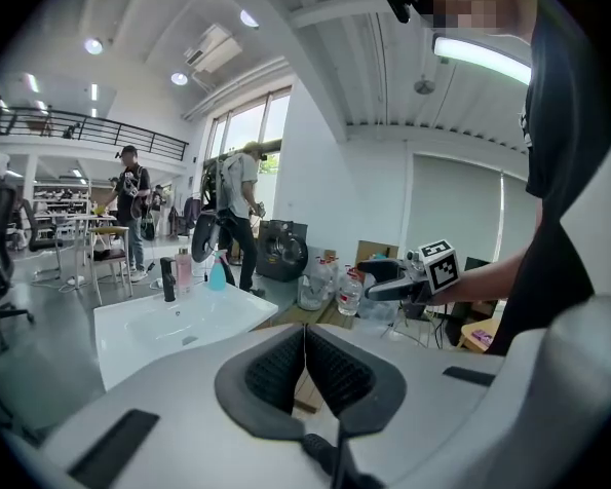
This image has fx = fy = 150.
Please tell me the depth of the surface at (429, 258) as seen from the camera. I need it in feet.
0.7 ft

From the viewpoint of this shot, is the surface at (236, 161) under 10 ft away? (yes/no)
yes

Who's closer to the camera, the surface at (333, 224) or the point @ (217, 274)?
the point @ (217, 274)

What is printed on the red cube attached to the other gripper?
The cube isn't red; it's white with black square markers.

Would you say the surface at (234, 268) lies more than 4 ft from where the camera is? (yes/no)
yes

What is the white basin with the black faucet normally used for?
It is normally used for washing hands or other things with water.

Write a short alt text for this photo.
Gripper's view of a bright indoor workspace

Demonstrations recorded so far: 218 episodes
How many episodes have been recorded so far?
218 episodes

